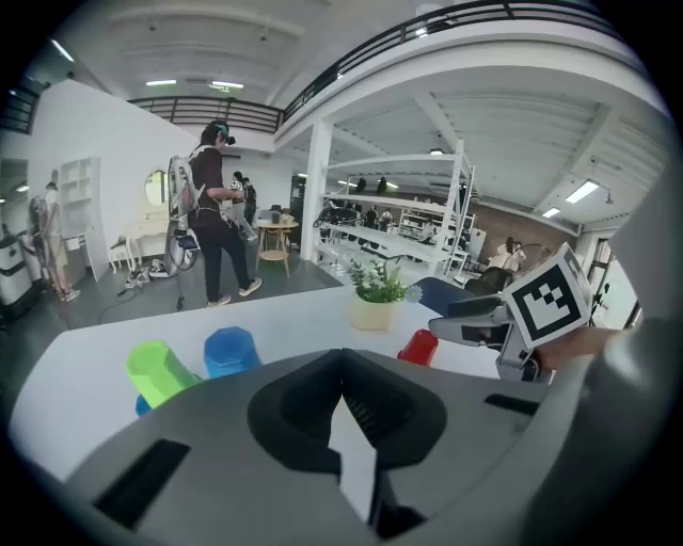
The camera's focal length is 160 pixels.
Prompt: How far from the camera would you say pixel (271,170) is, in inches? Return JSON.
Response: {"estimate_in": 192.9}

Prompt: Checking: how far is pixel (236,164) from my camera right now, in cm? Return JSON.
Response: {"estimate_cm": 410.3}

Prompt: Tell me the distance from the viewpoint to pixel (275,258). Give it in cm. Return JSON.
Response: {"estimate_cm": 210.8}

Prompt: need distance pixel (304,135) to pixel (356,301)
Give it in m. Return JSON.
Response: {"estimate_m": 3.876}

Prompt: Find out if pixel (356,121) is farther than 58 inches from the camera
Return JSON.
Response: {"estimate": true}

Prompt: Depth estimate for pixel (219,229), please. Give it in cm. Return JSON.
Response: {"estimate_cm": 119.4}

